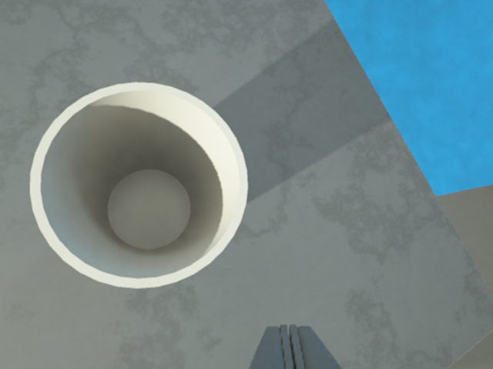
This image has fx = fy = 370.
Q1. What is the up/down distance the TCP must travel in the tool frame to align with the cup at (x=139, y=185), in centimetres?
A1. up by 2.0

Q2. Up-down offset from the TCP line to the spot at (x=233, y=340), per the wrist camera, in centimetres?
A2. down by 6.3

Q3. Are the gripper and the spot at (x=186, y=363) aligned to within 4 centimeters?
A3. no

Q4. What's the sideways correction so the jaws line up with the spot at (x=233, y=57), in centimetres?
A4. left by 2.2

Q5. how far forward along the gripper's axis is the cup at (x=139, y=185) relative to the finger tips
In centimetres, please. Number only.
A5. 10.0

